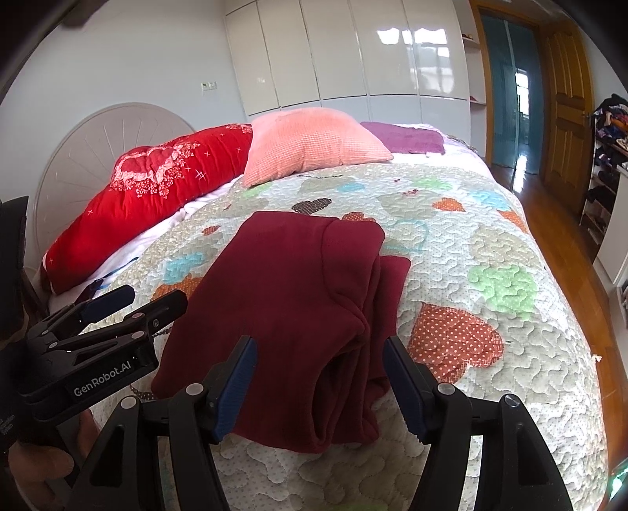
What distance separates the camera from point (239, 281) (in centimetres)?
22.0

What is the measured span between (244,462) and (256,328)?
0.110m

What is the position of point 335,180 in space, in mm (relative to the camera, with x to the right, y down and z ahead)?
(49, -235, 541)

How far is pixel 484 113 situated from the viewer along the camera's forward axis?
1.560 metres

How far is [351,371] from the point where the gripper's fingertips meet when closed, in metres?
0.037

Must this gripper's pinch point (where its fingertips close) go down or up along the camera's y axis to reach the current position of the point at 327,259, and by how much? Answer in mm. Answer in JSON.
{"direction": "up", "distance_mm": 54}

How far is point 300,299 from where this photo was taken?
0.189 meters

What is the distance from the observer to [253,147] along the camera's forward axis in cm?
60.6

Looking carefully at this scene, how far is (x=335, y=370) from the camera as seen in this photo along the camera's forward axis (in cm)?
14.5

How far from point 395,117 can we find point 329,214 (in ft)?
5.989

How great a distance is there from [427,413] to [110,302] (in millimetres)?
235

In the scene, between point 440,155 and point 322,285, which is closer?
point 322,285

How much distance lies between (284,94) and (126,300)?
2.385m

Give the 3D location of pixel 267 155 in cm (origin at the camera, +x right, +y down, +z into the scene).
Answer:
(-12.6, -32.6, 56.9)

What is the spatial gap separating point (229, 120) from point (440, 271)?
245.1 cm

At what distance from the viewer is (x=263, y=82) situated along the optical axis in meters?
1.734

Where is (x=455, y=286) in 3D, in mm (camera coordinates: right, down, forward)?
(156, 8, 236)

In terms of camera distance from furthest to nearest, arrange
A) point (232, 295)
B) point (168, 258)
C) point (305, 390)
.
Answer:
point (168, 258) > point (232, 295) > point (305, 390)

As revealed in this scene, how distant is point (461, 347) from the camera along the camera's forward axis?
0.593ft

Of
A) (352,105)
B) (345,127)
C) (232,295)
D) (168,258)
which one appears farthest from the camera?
(352,105)

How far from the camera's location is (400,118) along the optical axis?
160.4cm

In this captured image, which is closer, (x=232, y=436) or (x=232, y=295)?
(x=232, y=436)

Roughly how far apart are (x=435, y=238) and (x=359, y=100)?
1.944 m

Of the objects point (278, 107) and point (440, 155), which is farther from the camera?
point (278, 107)

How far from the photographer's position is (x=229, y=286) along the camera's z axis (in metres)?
0.218

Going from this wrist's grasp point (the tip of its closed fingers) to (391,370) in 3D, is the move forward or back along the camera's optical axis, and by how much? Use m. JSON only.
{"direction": "back", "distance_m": 0.032}

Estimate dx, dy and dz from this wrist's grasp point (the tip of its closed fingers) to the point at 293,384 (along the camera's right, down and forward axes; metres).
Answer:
(-0.013, 0.024, 0.001)
